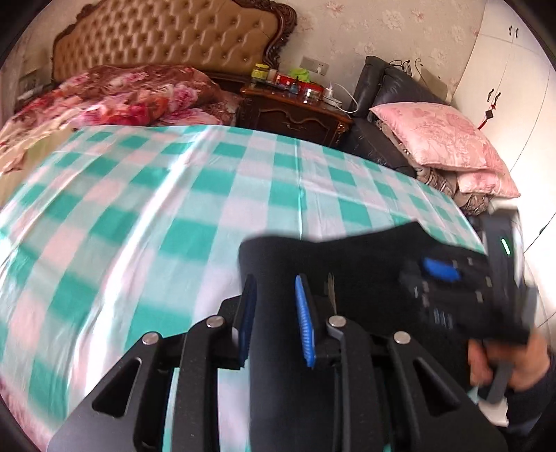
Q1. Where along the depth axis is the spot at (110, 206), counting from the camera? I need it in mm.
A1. Roughly 230 mm from the viewpoint.

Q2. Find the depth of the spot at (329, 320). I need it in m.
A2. That's 0.075 m.

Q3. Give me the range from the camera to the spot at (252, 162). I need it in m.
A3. Approximately 0.367 m.

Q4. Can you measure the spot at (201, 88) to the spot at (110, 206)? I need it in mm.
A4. Close to 854 mm.

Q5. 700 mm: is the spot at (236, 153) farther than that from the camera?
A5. no

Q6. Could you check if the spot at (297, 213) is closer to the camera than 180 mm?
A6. no

